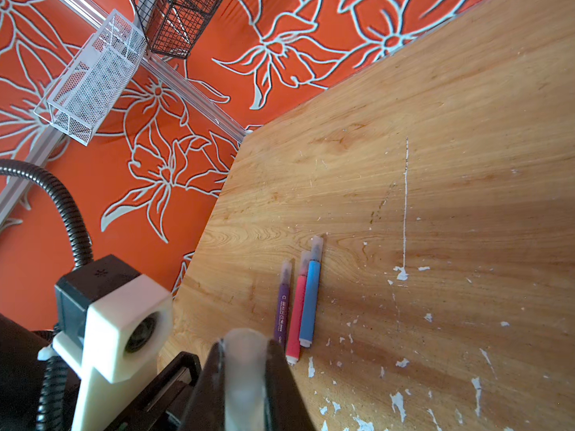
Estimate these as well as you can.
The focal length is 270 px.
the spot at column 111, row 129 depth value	62.2 cm.
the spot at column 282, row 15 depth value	50.5 cm.
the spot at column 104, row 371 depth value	10.2 cm.
